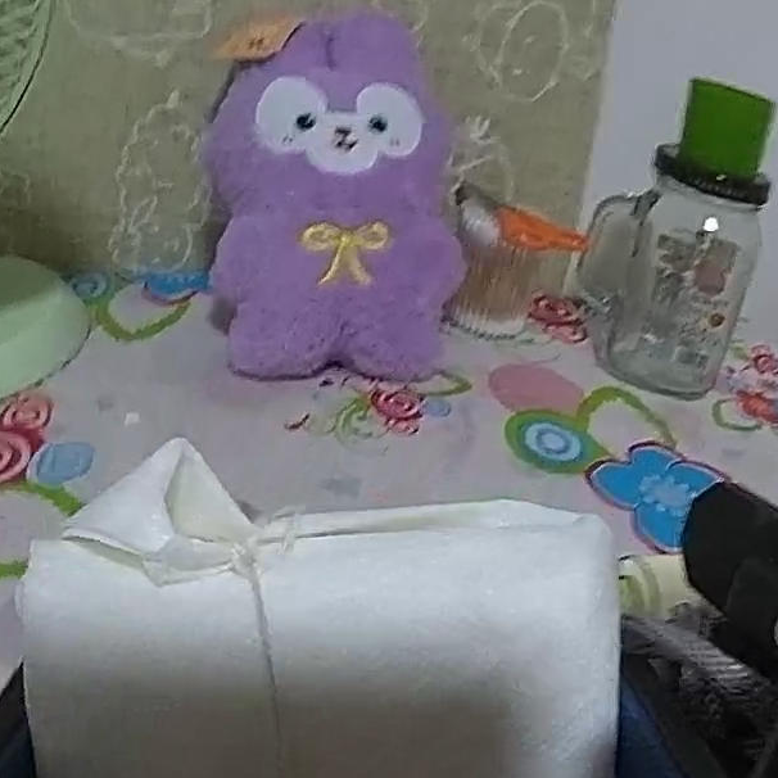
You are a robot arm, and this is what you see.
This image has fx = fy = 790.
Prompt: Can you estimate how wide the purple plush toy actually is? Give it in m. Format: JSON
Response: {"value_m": 0.123}

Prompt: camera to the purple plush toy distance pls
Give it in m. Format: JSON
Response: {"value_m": 0.401}

